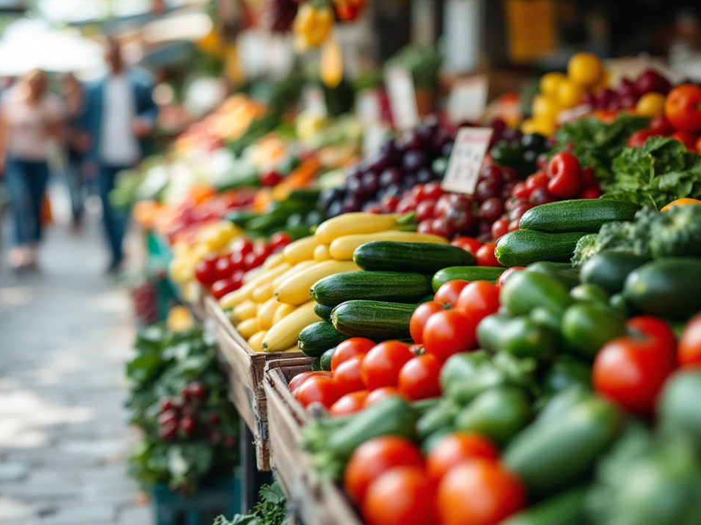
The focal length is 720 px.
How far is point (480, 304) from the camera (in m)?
1.832
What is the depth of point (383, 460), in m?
1.364
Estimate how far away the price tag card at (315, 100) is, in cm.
772.7
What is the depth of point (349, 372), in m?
1.960
